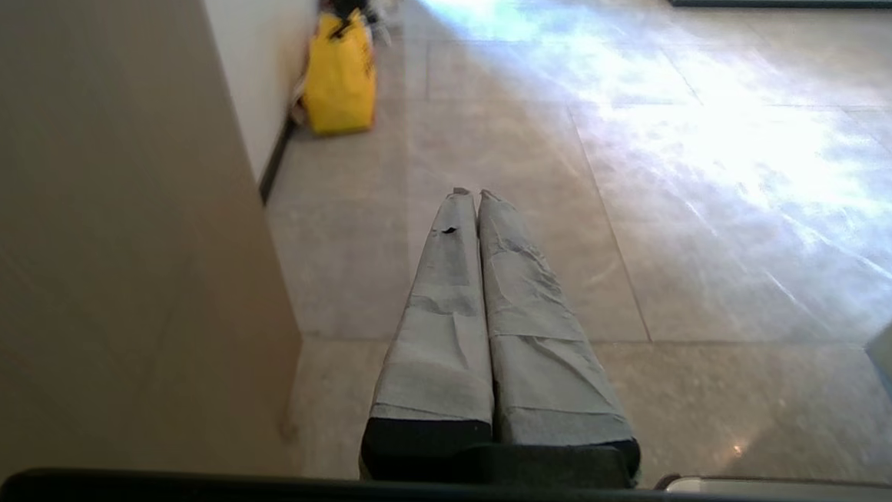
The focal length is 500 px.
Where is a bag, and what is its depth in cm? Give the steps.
Location: (339, 84)
Edges: (339, 19), (339, 133)
Apparent size = 133 - 19 = 114 px
True size ≈ 28.9 cm
Distance from the camera = focal length * true size / apparent size = 500 * 28.9 / 114 = 126.8 cm
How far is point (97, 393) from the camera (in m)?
0.257
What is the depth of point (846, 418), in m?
0.780
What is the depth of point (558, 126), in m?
1.379
